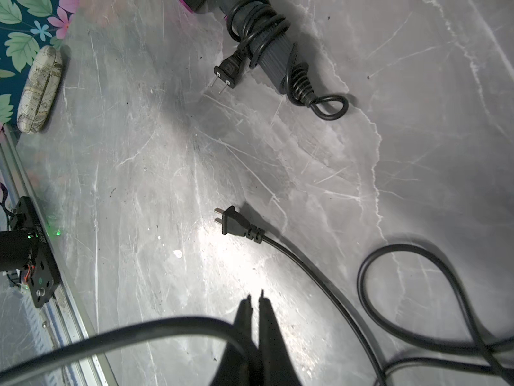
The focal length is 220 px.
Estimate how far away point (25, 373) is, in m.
0.064
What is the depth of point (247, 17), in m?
0.199
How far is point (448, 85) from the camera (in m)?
0.168
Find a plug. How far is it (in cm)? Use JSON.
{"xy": [235, 225], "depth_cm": 22.1}
